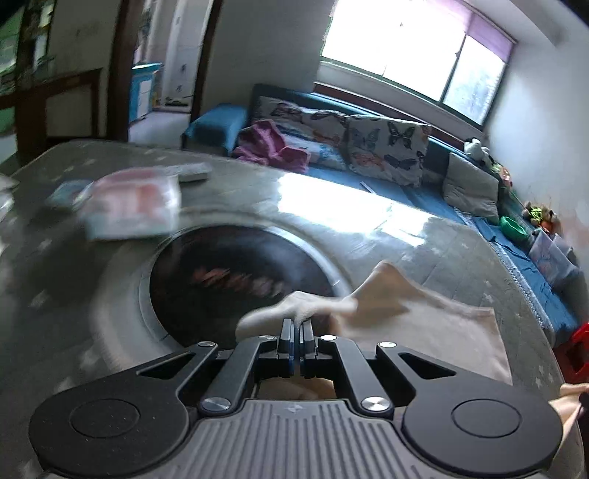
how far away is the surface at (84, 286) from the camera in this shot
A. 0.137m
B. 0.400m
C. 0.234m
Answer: C
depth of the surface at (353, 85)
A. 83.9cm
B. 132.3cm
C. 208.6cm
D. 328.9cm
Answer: C
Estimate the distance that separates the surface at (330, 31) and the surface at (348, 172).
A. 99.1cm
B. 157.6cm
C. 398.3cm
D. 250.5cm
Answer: B
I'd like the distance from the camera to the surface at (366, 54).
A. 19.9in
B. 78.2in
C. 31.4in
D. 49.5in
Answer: B
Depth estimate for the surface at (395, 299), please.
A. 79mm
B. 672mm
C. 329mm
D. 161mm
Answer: C
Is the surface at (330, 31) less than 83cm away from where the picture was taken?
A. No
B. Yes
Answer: A
